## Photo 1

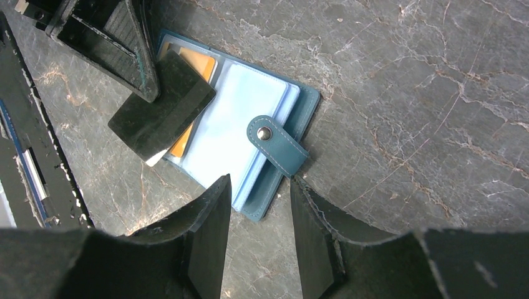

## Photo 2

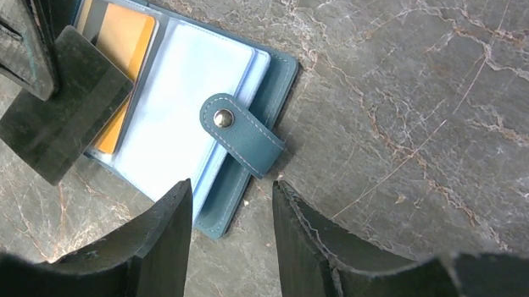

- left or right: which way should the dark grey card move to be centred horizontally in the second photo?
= right
